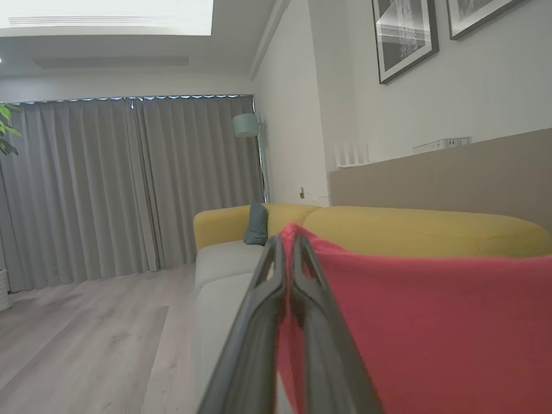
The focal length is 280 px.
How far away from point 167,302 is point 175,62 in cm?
277.5

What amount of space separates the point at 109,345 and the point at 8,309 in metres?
1.728

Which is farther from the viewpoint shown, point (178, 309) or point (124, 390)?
point (178, 309)

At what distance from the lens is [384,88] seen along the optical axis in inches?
66.38

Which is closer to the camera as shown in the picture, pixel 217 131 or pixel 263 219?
pixel 263 219

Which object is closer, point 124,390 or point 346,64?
point 124,390

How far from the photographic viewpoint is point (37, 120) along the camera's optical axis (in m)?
3.194

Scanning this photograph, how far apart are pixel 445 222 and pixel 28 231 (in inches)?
159.32

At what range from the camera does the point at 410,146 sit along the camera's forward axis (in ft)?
5.024

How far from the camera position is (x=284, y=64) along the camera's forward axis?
8.321ft

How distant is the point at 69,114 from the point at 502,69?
13.068ft

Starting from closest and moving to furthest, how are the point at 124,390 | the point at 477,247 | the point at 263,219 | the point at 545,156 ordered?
the point at 477,247 → the point at 545,156 → the point at 124,390 → the point at 263,219

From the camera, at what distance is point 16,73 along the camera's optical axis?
3113 mm

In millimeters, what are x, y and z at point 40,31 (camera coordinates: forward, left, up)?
(2529, 2111, 1579)

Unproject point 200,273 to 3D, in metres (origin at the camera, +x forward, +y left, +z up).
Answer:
(1.820, 0.489, -0.432)

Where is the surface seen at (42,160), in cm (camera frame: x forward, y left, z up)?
(319.9, 263.8, 52.4)

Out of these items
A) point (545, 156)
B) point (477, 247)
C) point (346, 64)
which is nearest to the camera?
point (477, 247)

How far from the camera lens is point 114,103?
341.2 centimetres

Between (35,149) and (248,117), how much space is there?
2.413m

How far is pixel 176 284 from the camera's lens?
2781 mm

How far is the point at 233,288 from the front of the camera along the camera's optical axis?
4.389 ft

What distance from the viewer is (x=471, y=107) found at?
115.9 cm

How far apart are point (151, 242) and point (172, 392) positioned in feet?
8.388
